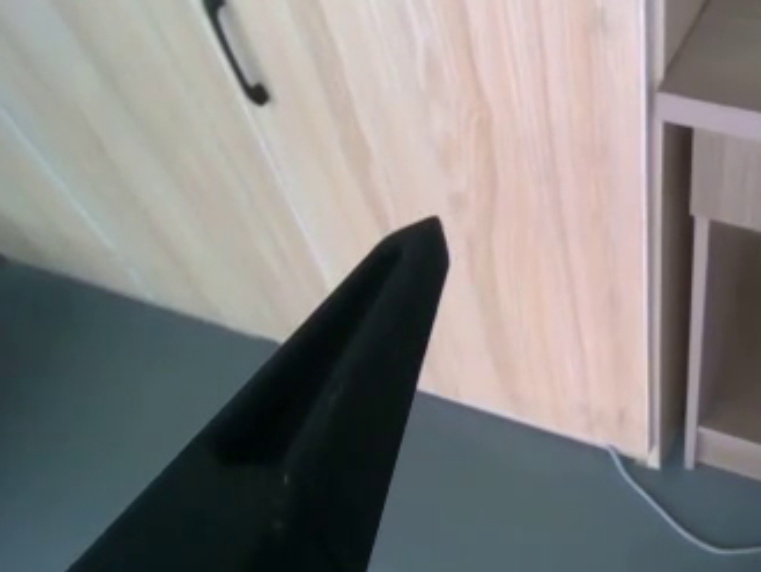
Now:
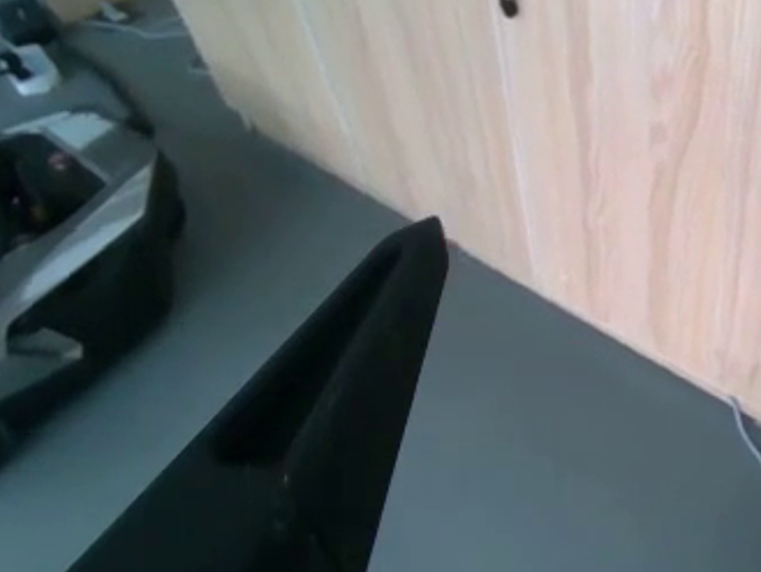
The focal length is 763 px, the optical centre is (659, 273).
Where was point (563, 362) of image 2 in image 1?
[421, 446]
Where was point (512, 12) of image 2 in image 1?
[262, 99]
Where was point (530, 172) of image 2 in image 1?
[333, 260]
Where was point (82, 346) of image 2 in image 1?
out of view
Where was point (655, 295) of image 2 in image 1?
[501, 361]
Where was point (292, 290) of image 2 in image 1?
[86, 438]
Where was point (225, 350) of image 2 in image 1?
[10, 531]
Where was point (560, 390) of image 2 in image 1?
[424, 478]
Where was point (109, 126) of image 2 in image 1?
out of view
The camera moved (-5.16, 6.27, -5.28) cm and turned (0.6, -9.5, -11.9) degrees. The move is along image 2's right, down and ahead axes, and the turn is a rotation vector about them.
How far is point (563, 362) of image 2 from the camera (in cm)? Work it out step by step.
Match in image 1: (421, 446)
Lens distortion: small
With the camera's turn undone = (421, 446) rotated by (-0.6, 9.5, 11.9) degrees = (523, 409)
Disparity in y = 409 - 362 = 47 px
Pixels from centre = 409 - 273 = 136 px
Depth = (focal length × move down - pixels from centre × move ahead) / disparity = (763 × 6.27 - 136 × (-5.28)) / 47 = (4784.01 - (-718.08)) / 47 = 5502.09 / 47 = 117.1 cm
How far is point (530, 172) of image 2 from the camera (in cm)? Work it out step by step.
Match in image 1: (333, 260)
Lens distortion: small
With the camera's turn undone = (333, 260) rotated by (-0.6, 9.5, 11.9) degrees = (481, 218)
Disparity in x = 481 - 530 = -49 px
Pixels from centre = 481 - 659 = -178 px
Depth = (focal length × move right - pixels from centre × move ahead) / disparity = (763 × (-5.16) - (-178) × (-5.28)) / (-49) = (-3937.08 - 939.84) / (-49) = -4876.92 / (-49) = 99.5 cm
